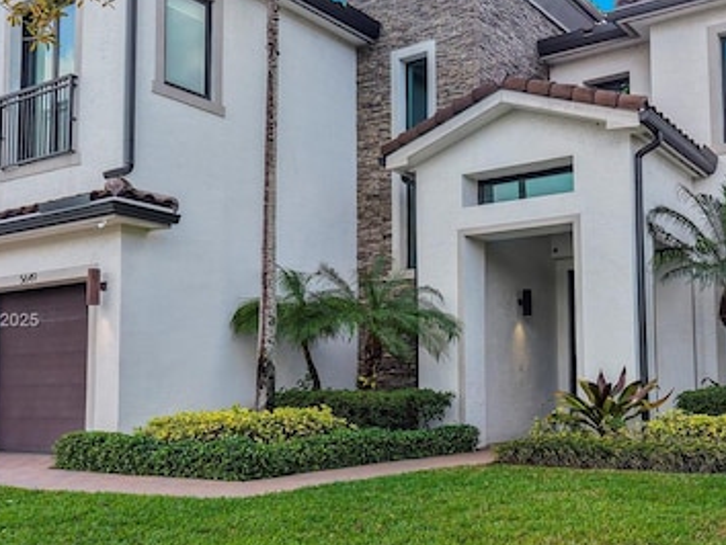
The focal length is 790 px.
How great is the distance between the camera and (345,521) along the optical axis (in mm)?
5923

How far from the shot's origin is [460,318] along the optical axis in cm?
1243

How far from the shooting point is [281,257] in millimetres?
14404

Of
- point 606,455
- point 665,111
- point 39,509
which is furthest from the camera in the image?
point 665,111

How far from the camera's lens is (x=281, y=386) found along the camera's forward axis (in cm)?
1398

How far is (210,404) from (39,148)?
508 cm

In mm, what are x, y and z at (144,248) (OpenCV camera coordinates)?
(-3178, -326, 11925)

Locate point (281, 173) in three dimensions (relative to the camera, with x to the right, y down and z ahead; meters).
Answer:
(-1.44, -1.79, 14.66)

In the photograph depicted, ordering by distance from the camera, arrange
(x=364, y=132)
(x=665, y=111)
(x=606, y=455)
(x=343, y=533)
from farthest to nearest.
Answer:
1. (x=364, y=132)
2. (x=665, y=111)
3. (x=606, y=455)
4. (x=343, y=533)

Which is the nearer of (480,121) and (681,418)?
(681,418)

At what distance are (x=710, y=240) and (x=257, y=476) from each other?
7.15m

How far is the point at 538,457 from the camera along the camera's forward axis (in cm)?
924

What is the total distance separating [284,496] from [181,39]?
8.99 m

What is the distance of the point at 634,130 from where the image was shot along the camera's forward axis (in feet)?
35.6

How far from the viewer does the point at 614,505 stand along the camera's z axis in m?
6.10

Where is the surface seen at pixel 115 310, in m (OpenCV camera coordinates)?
(-3.49, 0.56, 11.54)

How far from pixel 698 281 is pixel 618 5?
5.57 metres

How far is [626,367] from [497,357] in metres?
2.87

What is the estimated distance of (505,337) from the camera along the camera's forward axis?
1350cm

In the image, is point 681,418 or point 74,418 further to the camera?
point 74,418

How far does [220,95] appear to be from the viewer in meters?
13.9

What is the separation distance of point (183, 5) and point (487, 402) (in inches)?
327

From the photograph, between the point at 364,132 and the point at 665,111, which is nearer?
the point at 665,111
